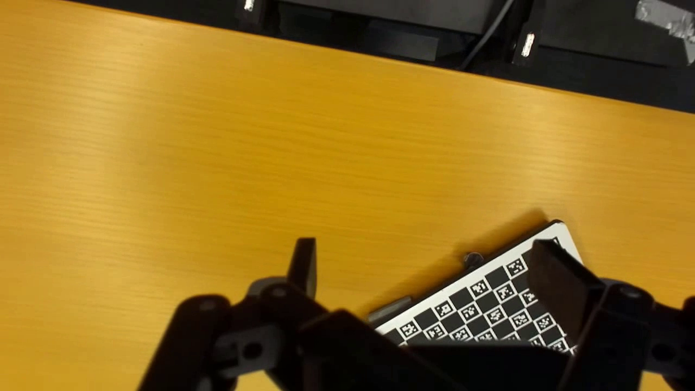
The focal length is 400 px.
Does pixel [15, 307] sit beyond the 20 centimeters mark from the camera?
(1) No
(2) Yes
2
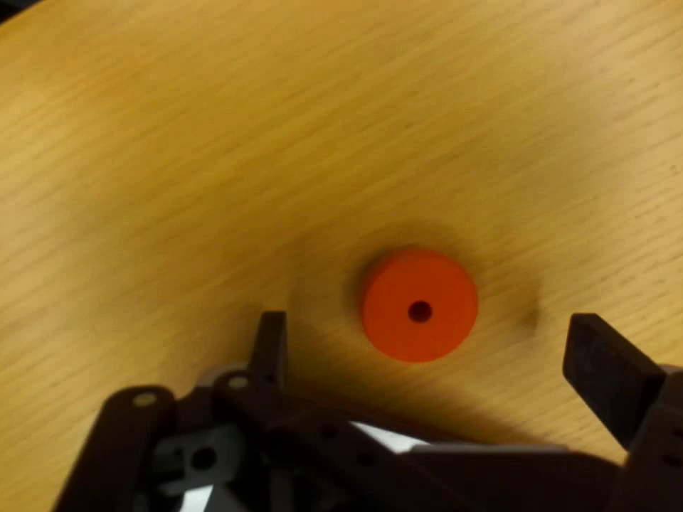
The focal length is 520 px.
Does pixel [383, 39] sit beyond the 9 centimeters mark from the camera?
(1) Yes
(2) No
1
